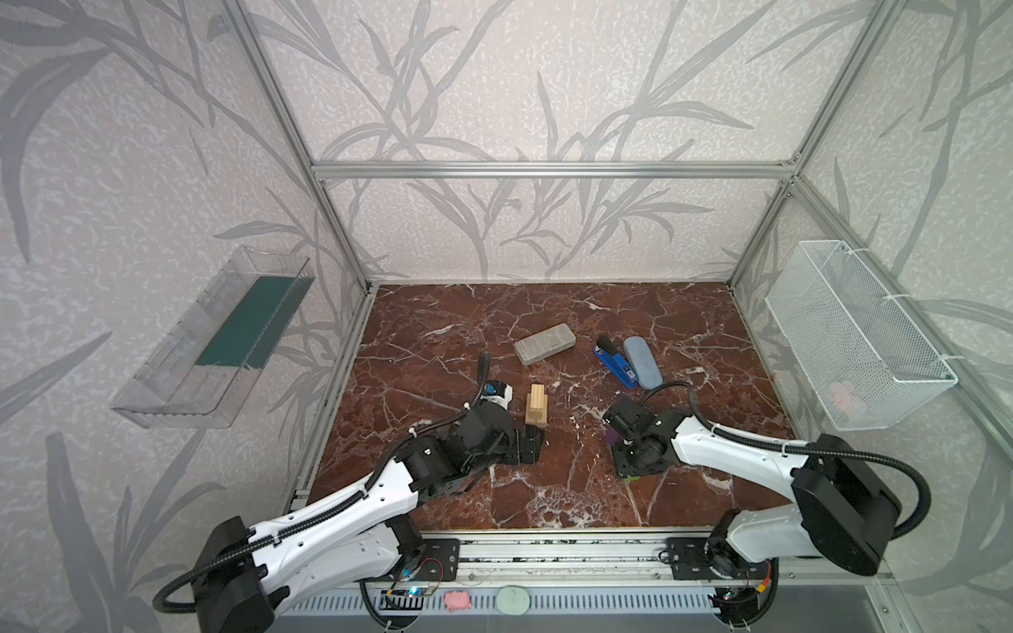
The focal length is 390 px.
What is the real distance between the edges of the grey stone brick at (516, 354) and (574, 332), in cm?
17.4
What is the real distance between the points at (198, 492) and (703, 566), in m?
0.92
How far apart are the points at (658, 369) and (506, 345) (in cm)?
41.3
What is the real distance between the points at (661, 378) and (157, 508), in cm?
100.7
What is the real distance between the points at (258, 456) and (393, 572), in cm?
40.0
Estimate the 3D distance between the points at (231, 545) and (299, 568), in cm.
7.6
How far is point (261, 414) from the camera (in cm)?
83.0
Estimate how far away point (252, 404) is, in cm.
80.0
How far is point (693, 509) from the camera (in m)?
0.82
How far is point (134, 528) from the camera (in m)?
0.56
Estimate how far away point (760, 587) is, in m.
0.72
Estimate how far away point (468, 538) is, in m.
0.79
